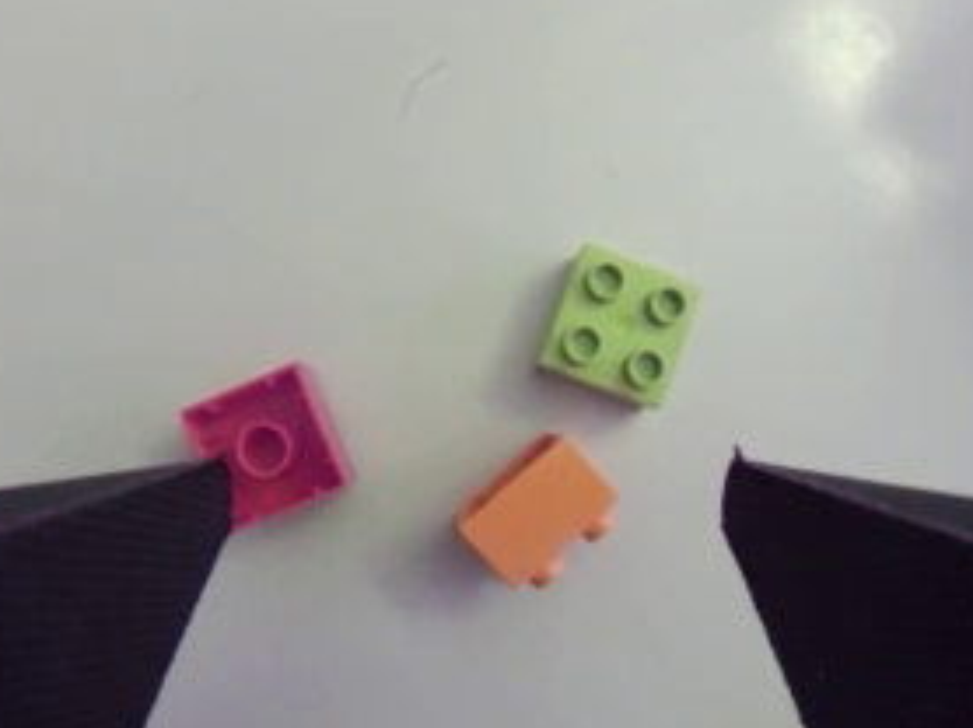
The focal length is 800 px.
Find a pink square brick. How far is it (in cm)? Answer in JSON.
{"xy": [264, 435], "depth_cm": 18.0}
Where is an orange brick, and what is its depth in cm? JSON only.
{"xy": [537, 509], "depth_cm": 16.7}
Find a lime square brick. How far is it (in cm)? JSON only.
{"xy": [621, 323], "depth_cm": 18.5}
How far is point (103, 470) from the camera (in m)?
0.195
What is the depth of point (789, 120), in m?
0.216
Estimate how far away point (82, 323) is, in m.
0.202
